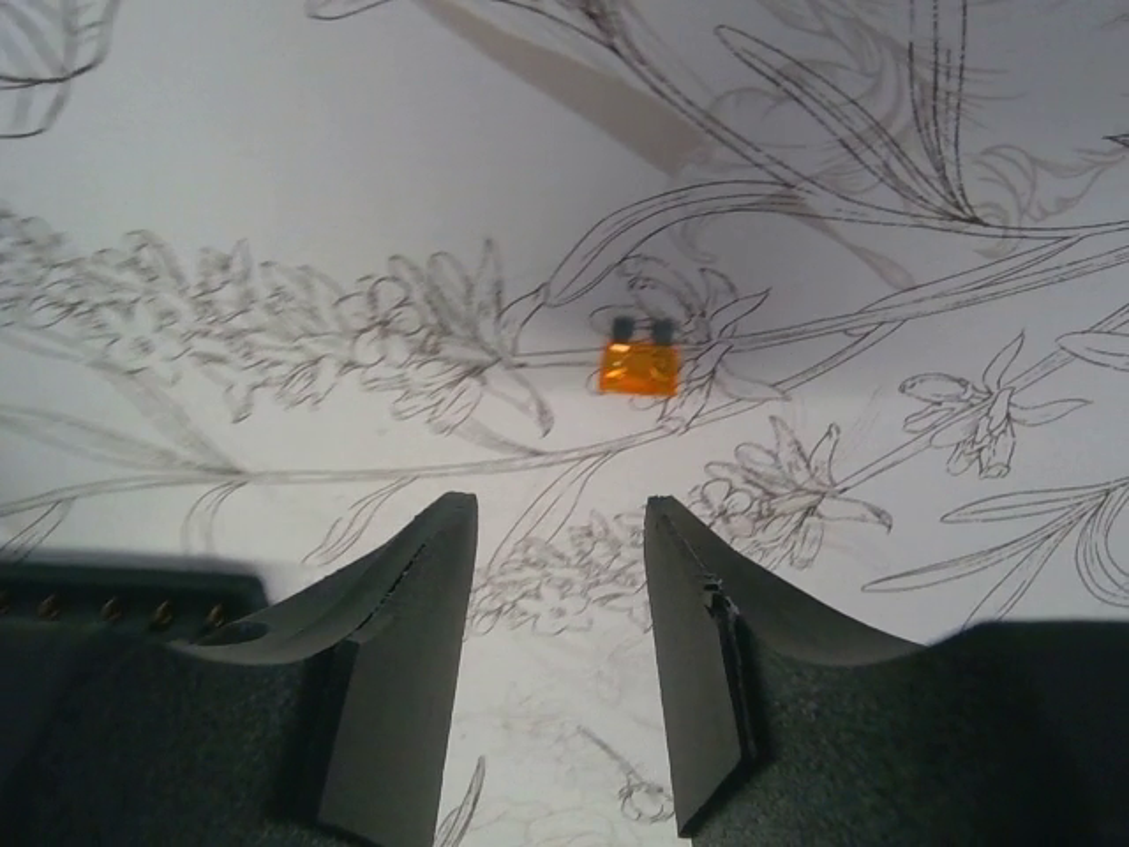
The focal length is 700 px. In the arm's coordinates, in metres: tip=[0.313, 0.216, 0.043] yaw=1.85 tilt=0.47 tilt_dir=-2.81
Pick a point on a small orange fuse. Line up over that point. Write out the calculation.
Small orange fuse: pixel (637, 366)
Spot straight below the gripper: (552, 444)
Gap right in the picture ~ 0.021 m
Gap up in the picture ~ 0.022 m
Picture right, in the arm's axes = (cos(yaw), sin(yaw)) = (cos(1.85), sin(1.85)) = (-0.276, 0.961)
Picture up, in the arm's axes = (-sin(yaw), cos(yaw)) = (-0.961, -0.276)
Move = gap right * picture right + gap up * picture up = 0.021 * (-0.276, 0.961) + 0.022 * (-0.961, -0.276) = (-0.027, 0.014) m
Goal = tip + move = (0.313, 0.216) + (-0.027, 0.014) = (0.286, 0.230) m
Length of the move = sqrt((-0.027)**2 + 0.014**2) = 0.030 m
Lined up to begin with (within 0.02 m)? 0.030 >= 0.02, so no
